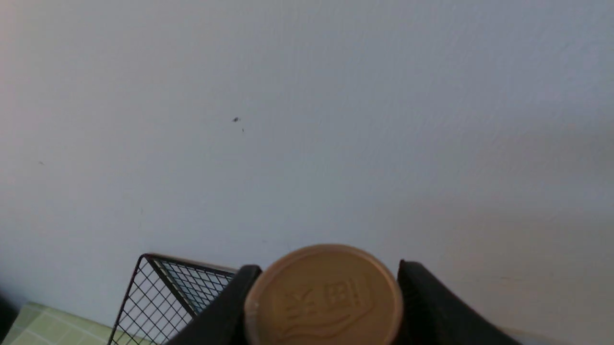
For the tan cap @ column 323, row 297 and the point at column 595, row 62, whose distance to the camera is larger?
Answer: point at column 595, row 62
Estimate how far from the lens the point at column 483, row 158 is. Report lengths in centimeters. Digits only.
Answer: 21.8
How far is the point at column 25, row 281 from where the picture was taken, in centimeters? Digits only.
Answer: 74.1
